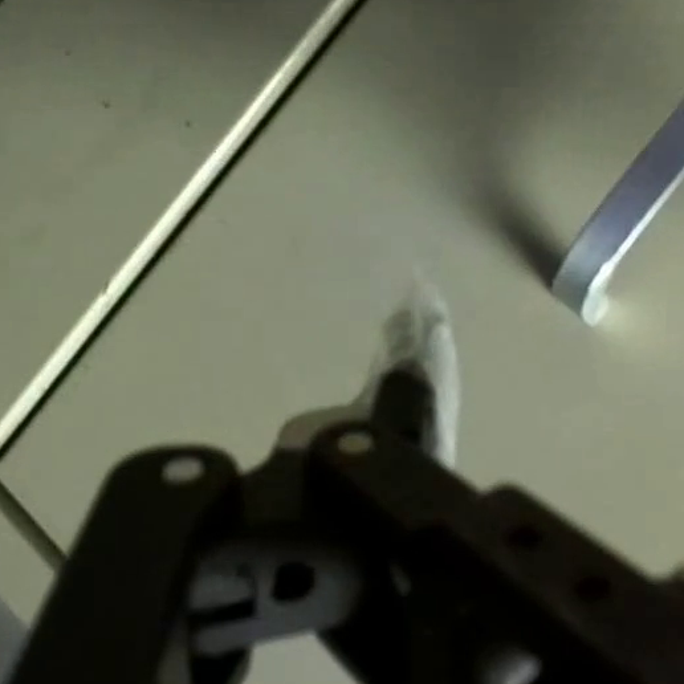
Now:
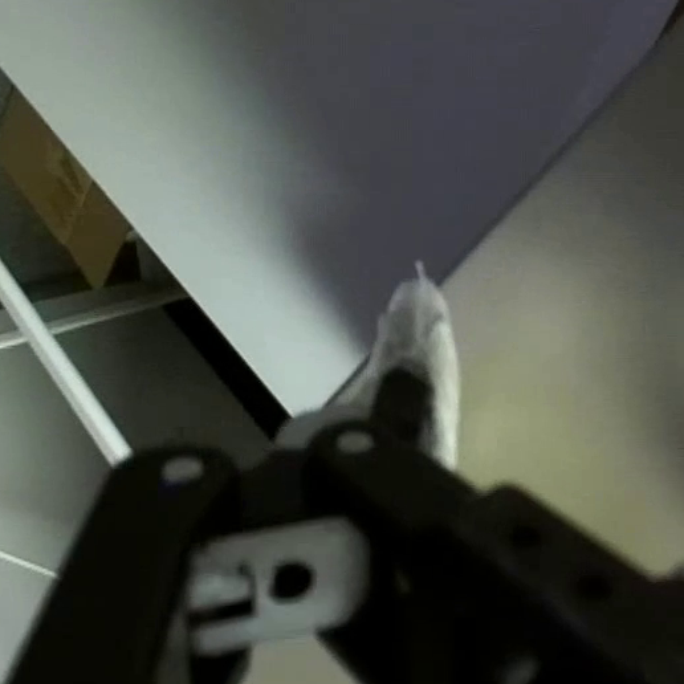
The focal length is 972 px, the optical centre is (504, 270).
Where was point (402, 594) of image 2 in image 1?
on the gripper
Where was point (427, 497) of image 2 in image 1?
on the gripper
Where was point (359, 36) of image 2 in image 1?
out of view
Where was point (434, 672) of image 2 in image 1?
on the gripper
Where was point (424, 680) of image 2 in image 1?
on the gripper
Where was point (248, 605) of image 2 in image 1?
on the gripper
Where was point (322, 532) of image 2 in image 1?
on the gripper
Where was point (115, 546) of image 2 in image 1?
on the gripper
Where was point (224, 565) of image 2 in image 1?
on the gripper
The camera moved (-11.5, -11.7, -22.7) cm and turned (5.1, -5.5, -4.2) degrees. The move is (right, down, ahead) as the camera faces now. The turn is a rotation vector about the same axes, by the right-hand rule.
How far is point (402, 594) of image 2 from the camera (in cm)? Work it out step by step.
In image 1: it moves with the camera, so can't triangulate
Depth by eye ≈ 10.1 cm
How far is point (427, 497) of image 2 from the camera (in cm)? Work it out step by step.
In image 1: it moves with the camera, so can't triangulate
Depth by eye ≈ 10.2 cm
